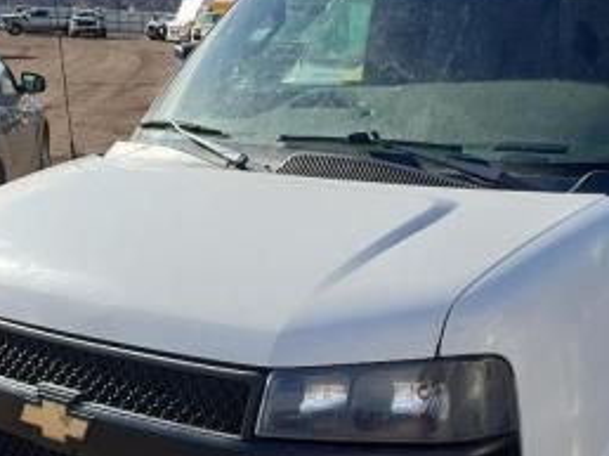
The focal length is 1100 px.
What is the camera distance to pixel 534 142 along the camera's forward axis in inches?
109

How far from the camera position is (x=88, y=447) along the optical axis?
2.38 m

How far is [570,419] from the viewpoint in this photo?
2.18m

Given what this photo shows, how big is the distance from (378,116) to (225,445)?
1258 millimetres

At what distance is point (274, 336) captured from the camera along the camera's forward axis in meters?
2.11

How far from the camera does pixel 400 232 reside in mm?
2383

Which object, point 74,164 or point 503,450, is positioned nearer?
point 503,450

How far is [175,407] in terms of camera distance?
2244 mm

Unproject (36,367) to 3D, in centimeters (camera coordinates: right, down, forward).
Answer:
(-60, 32, 254)

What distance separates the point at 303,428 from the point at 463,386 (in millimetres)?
318

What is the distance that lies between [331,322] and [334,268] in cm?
19

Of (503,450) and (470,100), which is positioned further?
(470,100)

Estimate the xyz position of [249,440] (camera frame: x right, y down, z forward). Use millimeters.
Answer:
(-106, 411, 2124)

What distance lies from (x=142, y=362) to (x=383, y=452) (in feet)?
1.80

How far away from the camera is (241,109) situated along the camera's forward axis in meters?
3.44

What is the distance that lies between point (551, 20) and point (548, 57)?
0.43 ft

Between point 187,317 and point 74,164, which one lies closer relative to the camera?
point 187,317

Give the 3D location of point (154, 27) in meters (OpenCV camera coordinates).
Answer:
(-8.21, -11.12, 63.09)

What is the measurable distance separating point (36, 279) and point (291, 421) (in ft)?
2.54

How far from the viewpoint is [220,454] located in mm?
2144

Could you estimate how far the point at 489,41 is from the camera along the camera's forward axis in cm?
309
